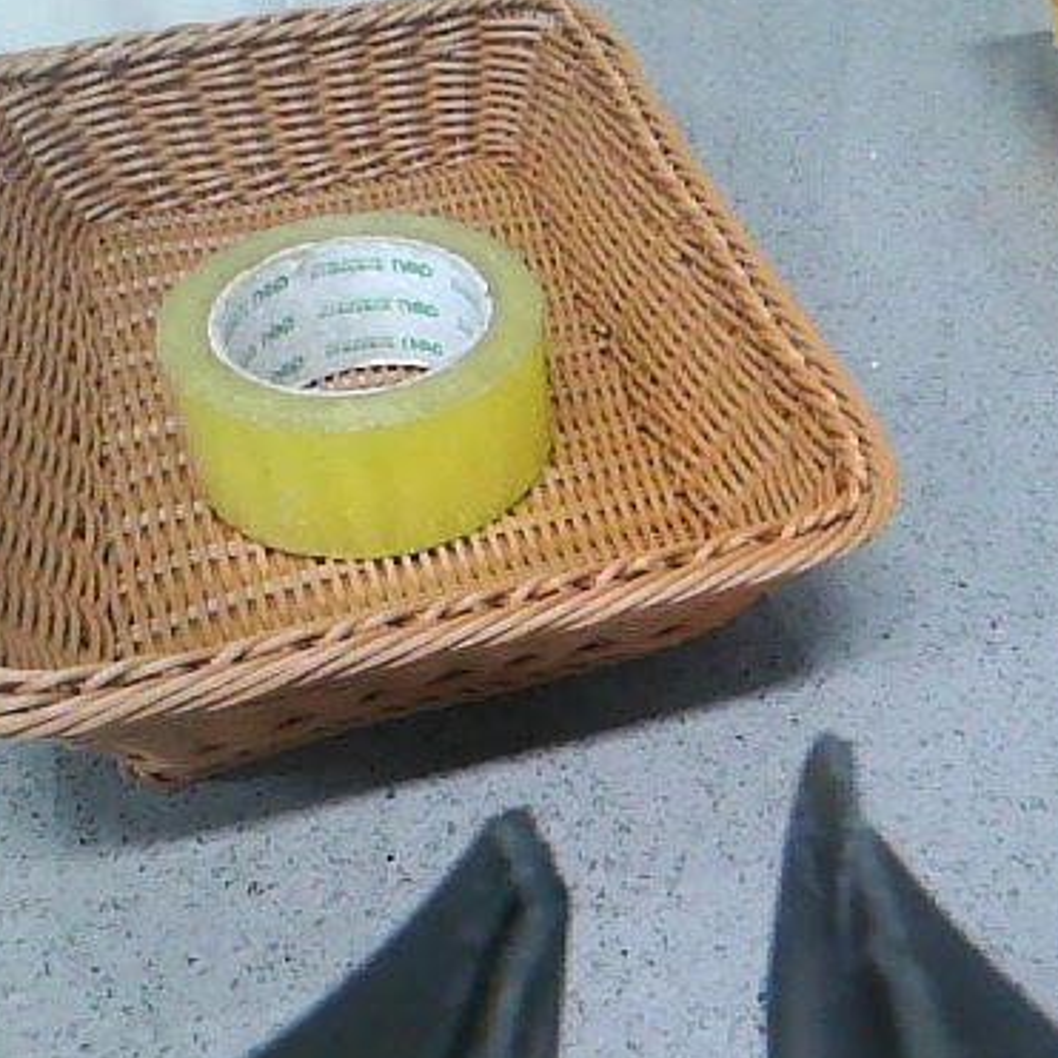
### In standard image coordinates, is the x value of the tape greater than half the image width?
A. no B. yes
A

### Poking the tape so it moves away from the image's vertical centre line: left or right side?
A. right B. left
A

